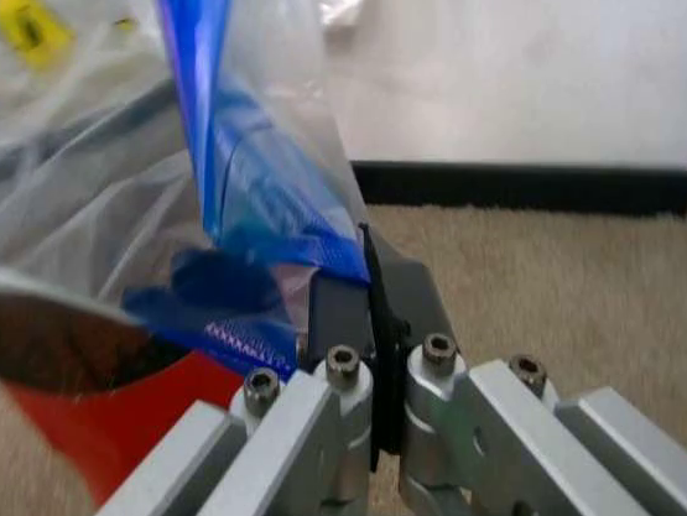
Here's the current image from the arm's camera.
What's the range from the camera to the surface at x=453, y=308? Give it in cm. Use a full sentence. The depth of the surface at x=453, y=308 is 42.5 cm.
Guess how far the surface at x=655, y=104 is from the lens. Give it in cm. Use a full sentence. The surface at x=655, y=104 appears at a camera distance of 44.6 cm.
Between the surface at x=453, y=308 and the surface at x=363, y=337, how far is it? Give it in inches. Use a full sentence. The Euclidean distance from the surface at x=363, y=337 to the surface at x=453, y=308 measures 13.5 in.
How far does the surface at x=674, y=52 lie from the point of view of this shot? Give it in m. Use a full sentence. The camera sees the surface at x=674, y=52 at a depth of 0.421 m.
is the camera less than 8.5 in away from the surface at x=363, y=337 Yes.
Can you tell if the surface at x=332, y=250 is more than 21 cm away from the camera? No.
